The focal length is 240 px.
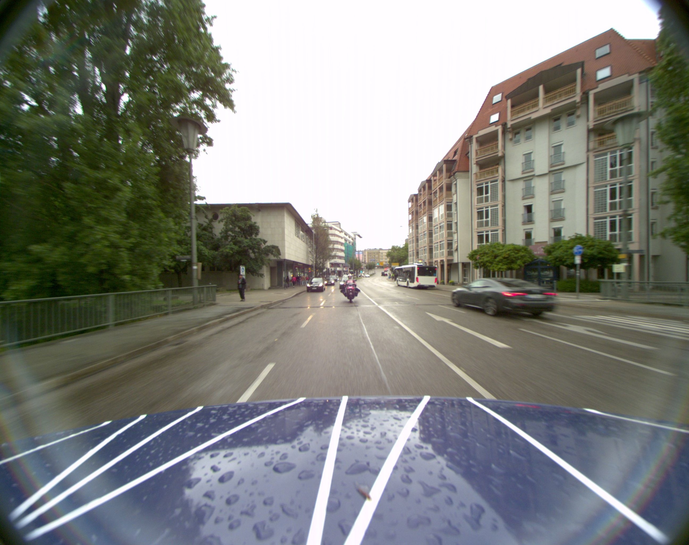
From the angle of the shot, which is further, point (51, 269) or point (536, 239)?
point (536, 239)

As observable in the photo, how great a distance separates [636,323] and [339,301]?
12.9 m

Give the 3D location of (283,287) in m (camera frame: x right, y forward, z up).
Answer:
(-8.36, 32.43, -1.57)

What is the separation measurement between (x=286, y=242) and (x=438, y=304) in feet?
63.5

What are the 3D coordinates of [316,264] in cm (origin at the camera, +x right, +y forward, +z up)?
(-530, 4448, 190)

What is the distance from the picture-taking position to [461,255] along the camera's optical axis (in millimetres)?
33366

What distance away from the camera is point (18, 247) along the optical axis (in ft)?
30.6

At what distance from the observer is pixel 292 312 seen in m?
11.6

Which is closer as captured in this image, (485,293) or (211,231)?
(485,293)

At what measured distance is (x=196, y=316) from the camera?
9.86 metres

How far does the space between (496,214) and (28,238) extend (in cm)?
3431

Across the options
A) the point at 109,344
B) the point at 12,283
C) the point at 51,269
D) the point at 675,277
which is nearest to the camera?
the point at 109,344

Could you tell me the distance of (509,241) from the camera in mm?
27185

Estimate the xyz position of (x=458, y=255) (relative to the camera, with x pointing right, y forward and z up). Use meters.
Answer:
(15.75, 33.87, 2.74)

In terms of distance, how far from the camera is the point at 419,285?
27.3 m

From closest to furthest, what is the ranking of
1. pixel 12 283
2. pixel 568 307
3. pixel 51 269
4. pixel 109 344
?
pixel 109 344 < pixel 568 307 < pixel 51 269 < pixel 12 283

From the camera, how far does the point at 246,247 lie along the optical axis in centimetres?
2284

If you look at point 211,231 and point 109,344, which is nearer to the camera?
point 109,344

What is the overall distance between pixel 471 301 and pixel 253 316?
9.32 metres

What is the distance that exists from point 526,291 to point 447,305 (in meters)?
5.53

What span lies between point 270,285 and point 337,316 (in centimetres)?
2102

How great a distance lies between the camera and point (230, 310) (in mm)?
11382

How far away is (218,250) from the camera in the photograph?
89.4ft
